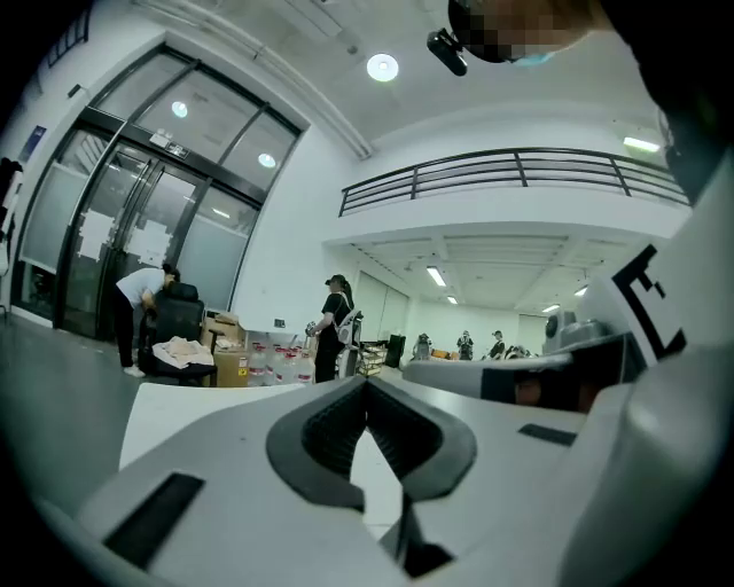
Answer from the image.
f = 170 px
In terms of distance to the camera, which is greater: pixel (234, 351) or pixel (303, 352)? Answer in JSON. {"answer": "pixel (303, 352)"}
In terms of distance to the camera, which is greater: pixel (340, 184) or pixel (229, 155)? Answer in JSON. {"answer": "pixel (340, 184)"}
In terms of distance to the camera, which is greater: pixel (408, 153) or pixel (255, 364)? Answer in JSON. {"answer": "pixel (408, 153)"}
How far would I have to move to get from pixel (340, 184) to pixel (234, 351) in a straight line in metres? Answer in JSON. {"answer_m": 3.48}
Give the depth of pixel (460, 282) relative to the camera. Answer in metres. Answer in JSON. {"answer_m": 4.14}
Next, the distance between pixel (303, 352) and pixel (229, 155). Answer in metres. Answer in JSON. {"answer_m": 3.17}
